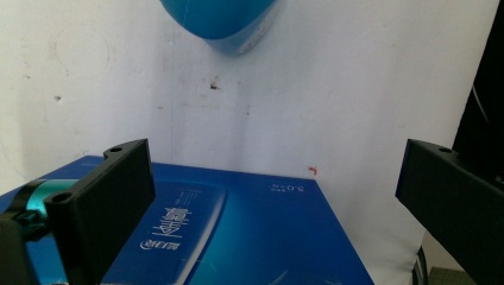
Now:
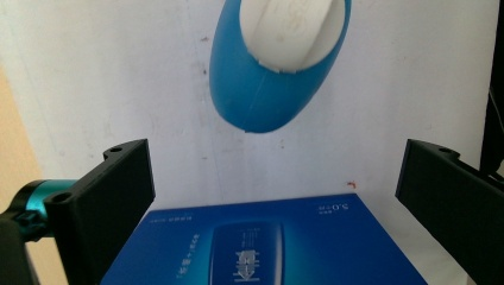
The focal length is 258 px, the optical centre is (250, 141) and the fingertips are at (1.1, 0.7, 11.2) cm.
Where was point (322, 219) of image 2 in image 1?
[273, 195]
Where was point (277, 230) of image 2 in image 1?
[220, 197]
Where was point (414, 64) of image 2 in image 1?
[401, 54]
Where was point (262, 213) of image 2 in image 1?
[210, 179]
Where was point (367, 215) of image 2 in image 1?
[322, 202]
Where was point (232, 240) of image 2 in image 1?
[166, 196]
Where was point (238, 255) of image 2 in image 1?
[167, 211]
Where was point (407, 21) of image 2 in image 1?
[403, 6]
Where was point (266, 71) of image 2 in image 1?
out of view
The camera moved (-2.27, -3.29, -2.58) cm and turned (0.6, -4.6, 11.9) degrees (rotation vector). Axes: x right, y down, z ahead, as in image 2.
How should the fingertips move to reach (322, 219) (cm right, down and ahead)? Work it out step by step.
Match in image 1: (273, 195)
Lens distortion: small
Corrected for the turn = (273, 195) rotated by (-0.6, 4.6, -11.9) degrees = (305, 190)
Disparity in y = 190 - 219 = -29 px
Pixels from centre = 190 - 141 = 49 px
Depth = (focal length · move down - pixels from centre · move ahead) / disparity = (258 · (-3.29) - 49 · (-2.58)) / (-29) = (-848.82 - (-126.42)) / (-29) = -722.4 / (-29) = 24.9 cm
Right of the camera = (x - centre x) · depth / focal length = (322 - 250) · 24.9 / 258 = 6.9 cm
Down from the camera = (y - centre y) · depth / focal length = (219 - 141) · 24.9 / 258 = 7.5 cm
From the fingertips = (right, down, depth) - fingertips = (6.9, 7.5, 24.9) - (1.1, 0.7, 11.2) = (5.8, 6.8, 13.7) cm
Between the fingers? no
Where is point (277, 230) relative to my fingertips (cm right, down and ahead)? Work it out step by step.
Match in image 1: (220, 197)
Lens distortion: small
Corrected for the turn = (220, 197) rotated by (-0.6, 4.6, -11.9) degrees = (253, 202)
Disparity in y = 202 - 230 = -28 px
Pixels from centre = 202 - 141 = 61 px
Depth = (focal length · move down - pixels from centre · move ahead) / disparity = (258 · (-3.29) - 61 · (-2.58)) / (-28) = (-848.82 - (-157.38)) / (-28) = -691.44 / (-28) = 24.7 cm
Right of the camera = (x - centre x) · depth / focal length = (277 - 250) · 24.7 / 258 = 2.6 cm
Down from the camera = (y - centre y) · depth / focal length = (230 - 141) · 24.7 / 258 = 8.5 cm
From the fingertips = (right, down, depth) - fingertips = (2.6, 8.5, 24.7) - (1.1, 0.7, 11.2) = (1.5, 7.8, 13.5) cm
Between the fingers? no
